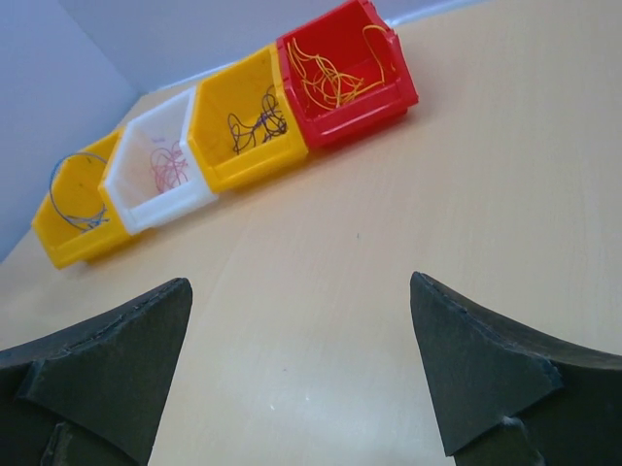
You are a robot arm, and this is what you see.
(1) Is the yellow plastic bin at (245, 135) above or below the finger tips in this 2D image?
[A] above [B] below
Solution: [A]
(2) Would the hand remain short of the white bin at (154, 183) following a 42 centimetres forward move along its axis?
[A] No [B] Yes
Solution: [A]
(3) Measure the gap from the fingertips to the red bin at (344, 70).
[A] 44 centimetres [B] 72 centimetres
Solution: [A]
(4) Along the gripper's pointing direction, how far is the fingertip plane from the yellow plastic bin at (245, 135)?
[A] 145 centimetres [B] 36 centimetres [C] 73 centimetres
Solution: [B]
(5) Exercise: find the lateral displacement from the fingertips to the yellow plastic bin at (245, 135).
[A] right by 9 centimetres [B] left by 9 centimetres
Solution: [B]
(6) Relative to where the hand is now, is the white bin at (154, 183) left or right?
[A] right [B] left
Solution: [B]
